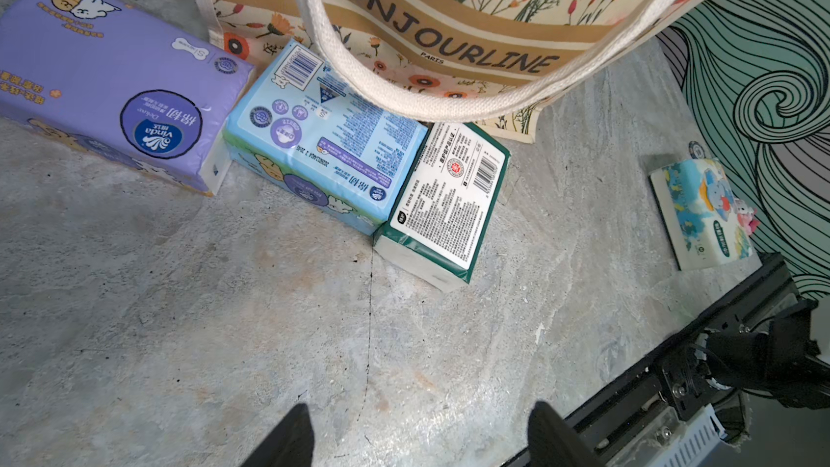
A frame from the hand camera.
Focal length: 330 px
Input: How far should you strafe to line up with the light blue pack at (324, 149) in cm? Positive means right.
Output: -7.7
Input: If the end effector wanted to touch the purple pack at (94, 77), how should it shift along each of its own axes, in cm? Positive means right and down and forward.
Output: [-21.5, -7.1, 17.3]
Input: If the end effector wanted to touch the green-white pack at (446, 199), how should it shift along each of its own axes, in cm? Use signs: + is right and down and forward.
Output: [2.2, 2.5, 20.7]
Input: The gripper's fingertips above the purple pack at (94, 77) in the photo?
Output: no
